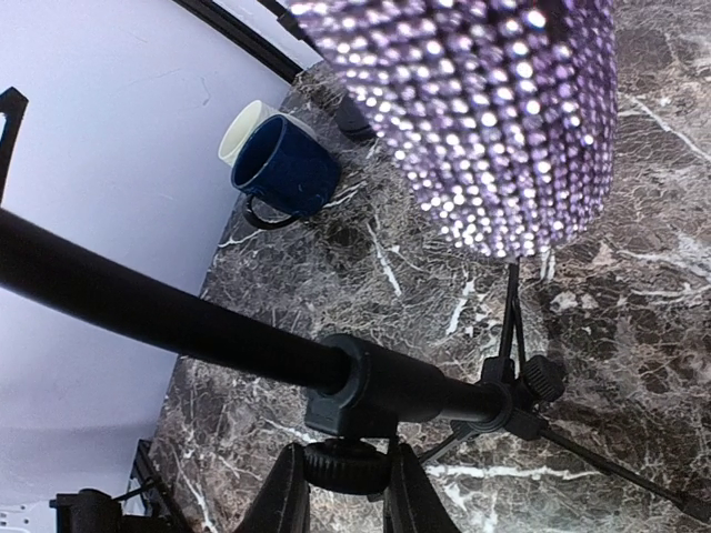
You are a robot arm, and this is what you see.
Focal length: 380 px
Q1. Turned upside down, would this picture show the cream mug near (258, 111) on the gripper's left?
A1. no

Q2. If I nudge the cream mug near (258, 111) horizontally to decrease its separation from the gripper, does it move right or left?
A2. right

